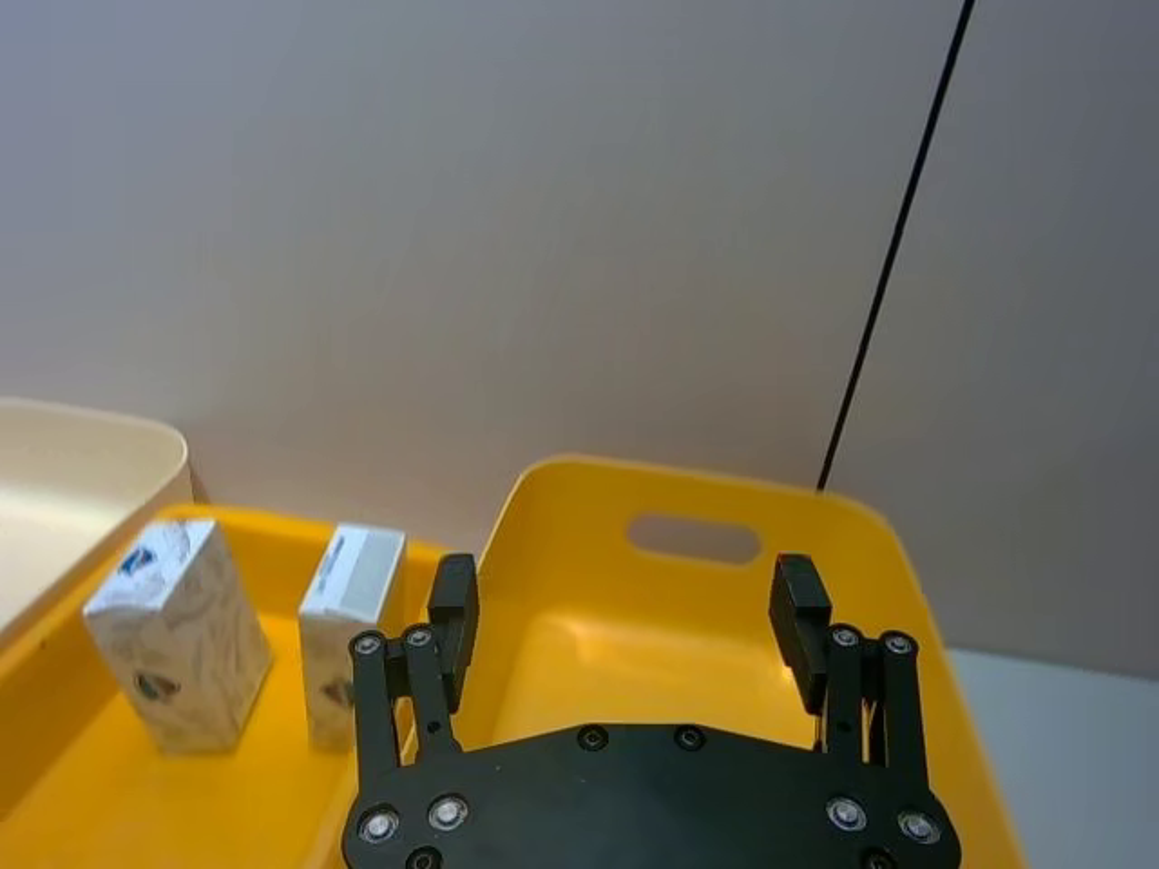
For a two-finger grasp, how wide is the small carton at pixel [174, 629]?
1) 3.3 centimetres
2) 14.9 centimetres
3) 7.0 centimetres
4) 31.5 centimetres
3)
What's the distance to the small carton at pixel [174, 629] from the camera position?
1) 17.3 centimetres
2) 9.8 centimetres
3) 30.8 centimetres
3)
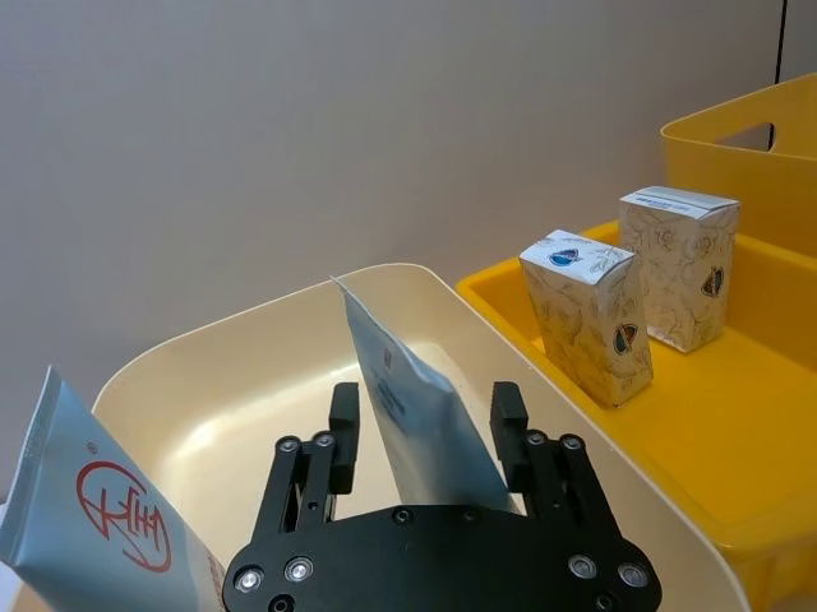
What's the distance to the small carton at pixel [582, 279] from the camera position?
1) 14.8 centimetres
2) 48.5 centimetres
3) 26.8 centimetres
3)
